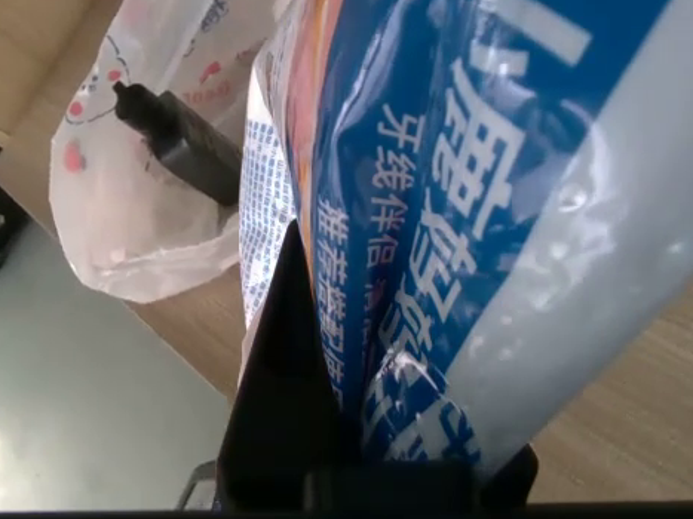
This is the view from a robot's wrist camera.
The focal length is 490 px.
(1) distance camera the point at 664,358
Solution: The depth is 11.7 inches.
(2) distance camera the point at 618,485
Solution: The depth is 11.2 inches.
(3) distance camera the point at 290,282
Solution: The depth is 3.6 inches.
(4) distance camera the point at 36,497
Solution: The depth is 51.8 inches.
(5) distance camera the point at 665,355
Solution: The depth is 11.7 inches.
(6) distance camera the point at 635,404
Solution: The depth is 11.6 inches.
